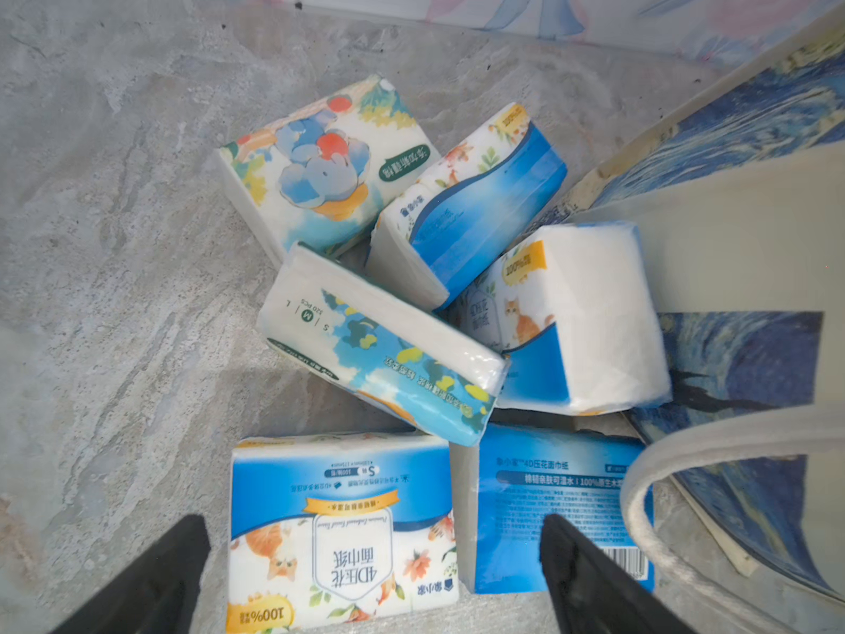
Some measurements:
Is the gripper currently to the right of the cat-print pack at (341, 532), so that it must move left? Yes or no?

Yes

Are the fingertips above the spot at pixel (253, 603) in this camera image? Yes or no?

Yes

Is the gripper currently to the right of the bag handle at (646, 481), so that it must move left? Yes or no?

No

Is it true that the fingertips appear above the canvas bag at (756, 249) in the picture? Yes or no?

No

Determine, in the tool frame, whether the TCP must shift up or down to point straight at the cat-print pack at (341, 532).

Down

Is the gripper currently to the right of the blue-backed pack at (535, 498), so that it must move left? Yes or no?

No

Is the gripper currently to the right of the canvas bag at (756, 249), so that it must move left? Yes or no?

No

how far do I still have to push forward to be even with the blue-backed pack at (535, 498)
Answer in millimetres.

Roughly 92 mm

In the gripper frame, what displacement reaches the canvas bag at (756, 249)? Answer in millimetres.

Right by 173 mm, then up by 44 mm, then forward by 97 mm

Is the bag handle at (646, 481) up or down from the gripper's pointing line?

Down

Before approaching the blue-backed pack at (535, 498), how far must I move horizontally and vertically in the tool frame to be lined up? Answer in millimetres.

Right by 101 mm, then down by 104 mm

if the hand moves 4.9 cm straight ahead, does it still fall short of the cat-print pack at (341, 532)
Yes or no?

Yes

